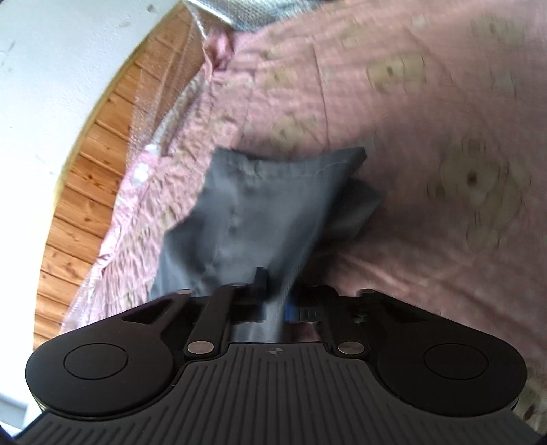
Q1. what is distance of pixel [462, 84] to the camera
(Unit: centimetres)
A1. 13.5

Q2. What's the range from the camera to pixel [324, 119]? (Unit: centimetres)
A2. 21.0

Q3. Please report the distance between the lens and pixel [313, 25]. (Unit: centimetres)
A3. 31.2

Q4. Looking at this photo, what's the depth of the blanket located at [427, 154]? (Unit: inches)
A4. 5.7

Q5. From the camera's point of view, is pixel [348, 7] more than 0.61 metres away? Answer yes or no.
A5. No.

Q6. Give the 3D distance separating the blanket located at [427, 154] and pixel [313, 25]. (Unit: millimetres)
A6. 316

